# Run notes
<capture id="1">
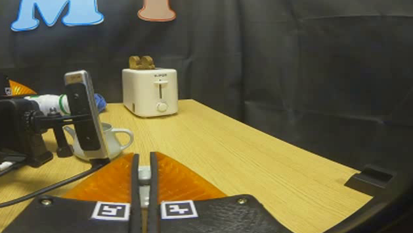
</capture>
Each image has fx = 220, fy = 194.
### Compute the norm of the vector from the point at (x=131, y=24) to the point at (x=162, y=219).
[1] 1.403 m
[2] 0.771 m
2

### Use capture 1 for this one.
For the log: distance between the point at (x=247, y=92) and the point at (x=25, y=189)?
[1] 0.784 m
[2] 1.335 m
1

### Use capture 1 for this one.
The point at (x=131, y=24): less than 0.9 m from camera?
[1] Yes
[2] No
1

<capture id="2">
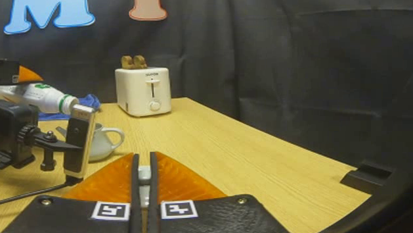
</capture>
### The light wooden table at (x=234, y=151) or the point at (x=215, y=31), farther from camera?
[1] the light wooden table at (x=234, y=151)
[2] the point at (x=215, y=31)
2

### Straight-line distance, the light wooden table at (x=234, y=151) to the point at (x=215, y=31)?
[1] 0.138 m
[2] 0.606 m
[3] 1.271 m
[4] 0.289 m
2

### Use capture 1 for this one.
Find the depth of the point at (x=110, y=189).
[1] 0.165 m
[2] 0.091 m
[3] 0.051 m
2

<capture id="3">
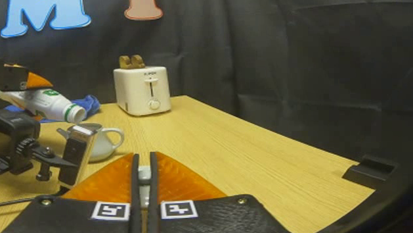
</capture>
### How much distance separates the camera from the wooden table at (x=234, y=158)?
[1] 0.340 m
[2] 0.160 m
1

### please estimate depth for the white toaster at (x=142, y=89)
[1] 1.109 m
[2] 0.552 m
2

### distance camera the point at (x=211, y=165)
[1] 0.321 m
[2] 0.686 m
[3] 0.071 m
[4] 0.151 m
1

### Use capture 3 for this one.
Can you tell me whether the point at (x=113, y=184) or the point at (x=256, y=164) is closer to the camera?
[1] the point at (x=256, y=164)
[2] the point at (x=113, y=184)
2

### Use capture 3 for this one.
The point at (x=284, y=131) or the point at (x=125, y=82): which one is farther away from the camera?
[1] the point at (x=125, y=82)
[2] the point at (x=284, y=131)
2

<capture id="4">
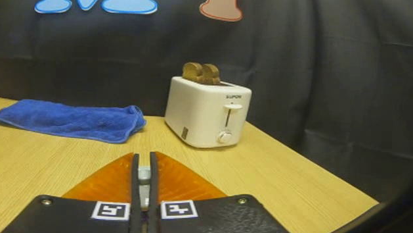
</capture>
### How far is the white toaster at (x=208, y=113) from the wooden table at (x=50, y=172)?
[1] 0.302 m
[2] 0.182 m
1

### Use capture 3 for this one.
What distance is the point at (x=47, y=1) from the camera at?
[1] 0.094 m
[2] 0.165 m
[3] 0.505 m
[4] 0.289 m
3

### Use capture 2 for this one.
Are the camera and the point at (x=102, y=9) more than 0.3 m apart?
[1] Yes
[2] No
1

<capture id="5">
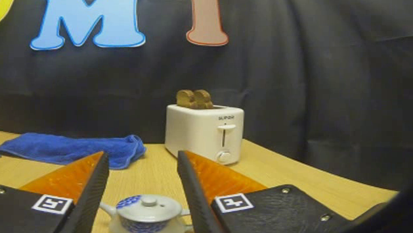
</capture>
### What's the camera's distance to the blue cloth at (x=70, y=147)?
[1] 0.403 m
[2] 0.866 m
1

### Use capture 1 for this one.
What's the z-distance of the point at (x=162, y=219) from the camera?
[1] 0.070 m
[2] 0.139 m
1

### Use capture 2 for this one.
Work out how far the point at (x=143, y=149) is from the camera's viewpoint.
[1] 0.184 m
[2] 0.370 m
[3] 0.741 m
2

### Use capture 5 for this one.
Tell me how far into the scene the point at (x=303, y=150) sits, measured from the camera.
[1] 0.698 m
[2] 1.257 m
1

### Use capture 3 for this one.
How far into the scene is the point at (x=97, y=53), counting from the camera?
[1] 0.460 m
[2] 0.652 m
2

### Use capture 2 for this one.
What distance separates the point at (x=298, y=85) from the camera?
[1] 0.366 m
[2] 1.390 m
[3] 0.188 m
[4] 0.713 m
4

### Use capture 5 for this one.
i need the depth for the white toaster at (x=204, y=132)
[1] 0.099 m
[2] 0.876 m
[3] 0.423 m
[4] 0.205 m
3

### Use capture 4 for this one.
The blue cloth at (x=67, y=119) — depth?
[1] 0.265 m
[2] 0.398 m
2

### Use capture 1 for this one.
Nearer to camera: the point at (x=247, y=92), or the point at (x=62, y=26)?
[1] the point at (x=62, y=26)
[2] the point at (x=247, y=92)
1

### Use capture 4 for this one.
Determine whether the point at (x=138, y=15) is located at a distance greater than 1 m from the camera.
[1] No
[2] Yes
1

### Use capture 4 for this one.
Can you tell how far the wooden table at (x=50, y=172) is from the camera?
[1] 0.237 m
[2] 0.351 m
1

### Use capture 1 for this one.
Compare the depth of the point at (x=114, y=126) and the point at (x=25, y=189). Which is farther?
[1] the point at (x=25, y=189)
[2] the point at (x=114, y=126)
2

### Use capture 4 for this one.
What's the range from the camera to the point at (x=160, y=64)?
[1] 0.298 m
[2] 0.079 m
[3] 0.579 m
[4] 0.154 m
3

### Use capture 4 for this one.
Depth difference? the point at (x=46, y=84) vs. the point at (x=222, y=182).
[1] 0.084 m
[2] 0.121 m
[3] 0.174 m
3

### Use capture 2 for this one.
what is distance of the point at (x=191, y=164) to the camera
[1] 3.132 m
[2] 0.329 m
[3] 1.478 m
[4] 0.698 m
2

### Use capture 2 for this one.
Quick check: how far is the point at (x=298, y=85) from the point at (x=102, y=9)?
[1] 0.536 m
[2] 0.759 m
2

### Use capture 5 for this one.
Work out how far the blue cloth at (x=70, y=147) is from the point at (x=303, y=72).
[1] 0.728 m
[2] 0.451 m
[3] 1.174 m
1

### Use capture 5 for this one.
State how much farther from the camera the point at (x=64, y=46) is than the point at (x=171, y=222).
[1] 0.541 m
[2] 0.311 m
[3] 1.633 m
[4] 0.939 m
2

